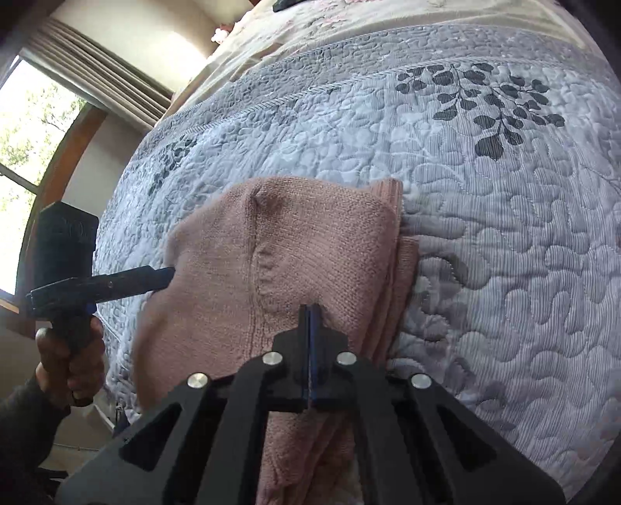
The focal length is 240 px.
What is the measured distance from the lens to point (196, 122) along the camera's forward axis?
45.8cm

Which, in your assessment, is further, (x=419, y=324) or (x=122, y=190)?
(x=122, y=190)

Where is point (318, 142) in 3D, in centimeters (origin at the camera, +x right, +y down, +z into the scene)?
(0.8, -12.4, 24.3)

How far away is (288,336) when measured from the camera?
0.318ft

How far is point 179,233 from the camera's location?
18.7cm

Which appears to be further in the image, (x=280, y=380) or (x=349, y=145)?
(x=349, y=145)

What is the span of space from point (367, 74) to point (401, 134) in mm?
167

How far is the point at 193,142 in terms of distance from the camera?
44.5 centimetres

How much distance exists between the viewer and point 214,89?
0.530m

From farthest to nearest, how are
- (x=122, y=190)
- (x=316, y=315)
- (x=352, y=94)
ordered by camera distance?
(x=122, y=190) > (x=352, y=94) > (x=316, y=315)

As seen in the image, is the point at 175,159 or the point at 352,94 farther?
the point at 175,159

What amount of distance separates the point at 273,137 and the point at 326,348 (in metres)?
0.297

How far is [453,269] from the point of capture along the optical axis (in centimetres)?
12.5

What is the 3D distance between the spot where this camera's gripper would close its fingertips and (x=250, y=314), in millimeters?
38

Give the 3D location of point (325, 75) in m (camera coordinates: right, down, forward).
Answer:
(0.025, -0.307, 0.323)

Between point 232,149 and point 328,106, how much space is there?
0.539 ft

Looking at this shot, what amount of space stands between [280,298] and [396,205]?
8.8cm

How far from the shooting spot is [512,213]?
11.2 centimetres

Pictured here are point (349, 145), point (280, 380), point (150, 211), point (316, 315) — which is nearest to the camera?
point (280, 380)

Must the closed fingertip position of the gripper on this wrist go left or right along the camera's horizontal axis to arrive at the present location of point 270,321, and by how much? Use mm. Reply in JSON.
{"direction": "left", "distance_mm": 24}

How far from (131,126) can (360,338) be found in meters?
1.651

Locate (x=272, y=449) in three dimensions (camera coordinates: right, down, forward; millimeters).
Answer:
(-19, 94, 87)

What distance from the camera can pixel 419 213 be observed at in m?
0.148

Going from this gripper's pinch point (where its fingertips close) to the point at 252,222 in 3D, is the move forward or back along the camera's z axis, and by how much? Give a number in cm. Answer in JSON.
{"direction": "forward", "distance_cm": 2.2}

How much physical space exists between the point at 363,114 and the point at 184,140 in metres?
0.434

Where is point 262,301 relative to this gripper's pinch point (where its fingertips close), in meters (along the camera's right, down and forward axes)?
(-0.029, -0.010, 0.005)

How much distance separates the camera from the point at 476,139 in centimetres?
14.5
